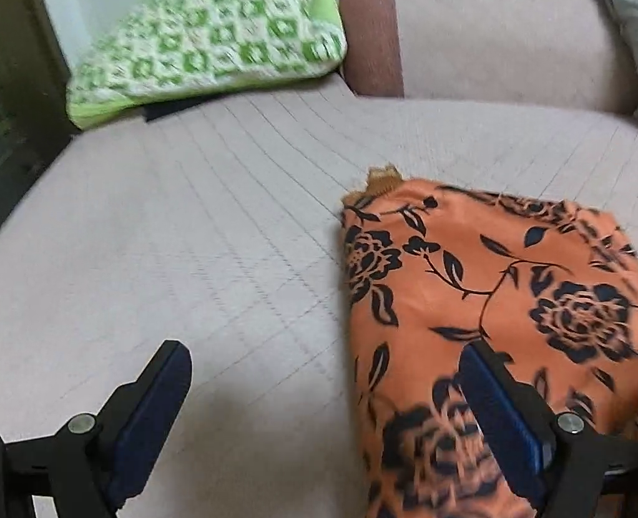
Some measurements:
The nearer to the camera, of the spot at 506,425 and the spot at 296,460, is the spot at 506,425.
The distance of the spot at 260,300 from the spot at 466,326 is about 172 mm.
Relative to the camera, the spot at 260,300 is deeper than the spot at 495,280 by 80 mm.
From the viewpoint of this photo, the spot at 207,83 is 539 mm away.
From where the picture was taken, the spot at 466,326 is about 221 mm away.
Going straight from the spot at 296,460 to the spot at 506,425 covers 187 mm.
The distance from the camera to the spot at 132,454 is 70 mm.
